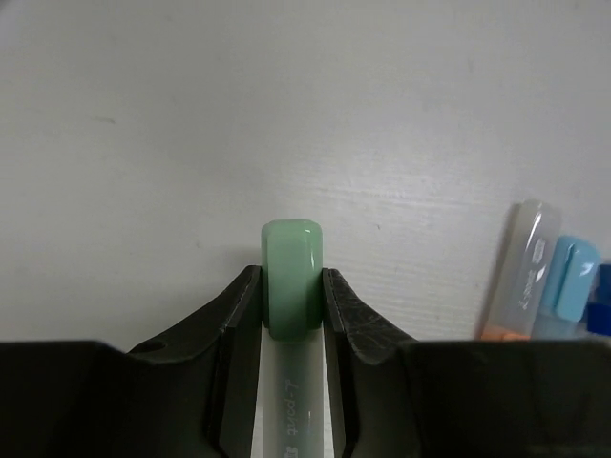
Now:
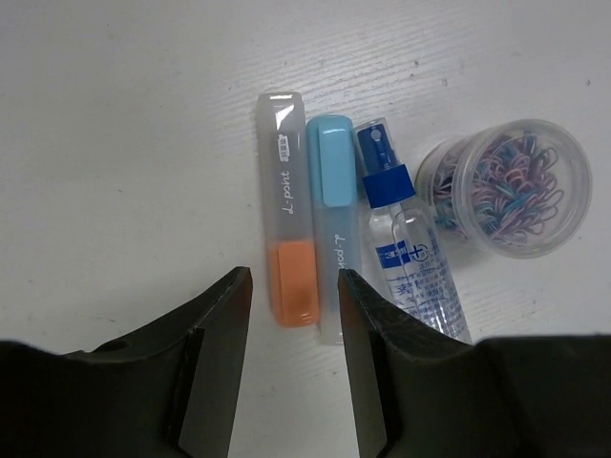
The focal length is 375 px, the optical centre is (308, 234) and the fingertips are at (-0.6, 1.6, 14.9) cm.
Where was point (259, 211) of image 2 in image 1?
[483, 294]
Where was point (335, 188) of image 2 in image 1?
[571, 303]
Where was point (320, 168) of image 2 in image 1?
[563, 281]
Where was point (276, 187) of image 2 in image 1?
[519, 281]
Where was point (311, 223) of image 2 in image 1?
[532, 324]
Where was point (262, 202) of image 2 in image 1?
[492, 288]
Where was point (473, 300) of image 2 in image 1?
out of view
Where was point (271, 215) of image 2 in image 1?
[505, 303]
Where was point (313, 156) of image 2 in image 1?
[556, 268]
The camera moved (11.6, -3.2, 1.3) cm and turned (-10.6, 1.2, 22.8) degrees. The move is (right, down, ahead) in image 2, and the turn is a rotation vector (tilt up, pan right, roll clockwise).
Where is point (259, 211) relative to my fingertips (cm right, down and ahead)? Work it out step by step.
Same point in image 1: (483, 294)
Lens distortion: small
With the camera's turn undone = (483, 294) rotated by (10.6, -1.2, -22.8) degrees = (470, 155)
Shift in x = 470 - 259 = 211 px
Pixels from centre = 470 - 308 = 162 px
Depth = (focal length × move right - pixels from centre × move ahead) / shift = (375 × 11.6 - 162 × 1.3) / 211 = (4350 - 210.6) / 211 = 4139.4 / 211 = 19.6 cm
Right of the camera = (x - centre x) × depth / focal length = (259 - 308) × 19.6 / 375 = -2.6 cm
Down from the camera = (y - centre y) × depth / focal length = (211 - 234) × 19.6 / 375 = -1.2 cm
Offset = (right, down, depth) - fingertips = (-2.6, -1.2, 19.6) - (-0.6, 1.6, 14.9) = (-2.0, -2.8, 4.7) cm
Between the fingers? no
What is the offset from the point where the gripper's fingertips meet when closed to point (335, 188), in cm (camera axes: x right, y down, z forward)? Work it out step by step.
Same point in image 1: (571, 303)
Lens distortion: small
With the camera's turn undone = (571, 303) rotated by (10.6, -1.2, -22.8) degrees = (554, 130)
Shift in x = 554 - 335 = 219 px
Pixels from centre = 554 - 308 = 246 px
Depth = (focal length × move right - pixels from centre × move ahead) / shift = (375 × 11.6 - 246 × 1.3) / 219 = (4350 - 319.8) / 219 = 4030.2 / 219 = 18.4 cm
Right of the camera = (x - centre x) × depth / focal length = (335 - 308) × 18.4 / 375 = 1.3 cm
Down from the camera = (y - centre y) × depth / focal length = (188 - 234) × 18.4 / 375 = -2.3 cm
Offset = (right, down, depth) - fingertips = (1.3, -2.3, 18.4) - (-0.6, 1.6, 14.9) = (1.9, -3.9, 3.5) cm
Between the fingers? no
